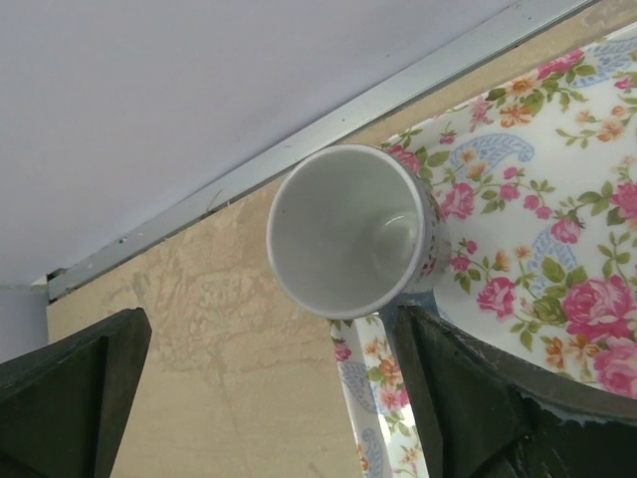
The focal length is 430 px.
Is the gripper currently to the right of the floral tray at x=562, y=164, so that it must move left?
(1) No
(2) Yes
(1) No
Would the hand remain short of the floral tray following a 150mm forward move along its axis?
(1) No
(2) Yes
(1) No
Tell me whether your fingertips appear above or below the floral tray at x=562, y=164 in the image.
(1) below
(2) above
(1) below
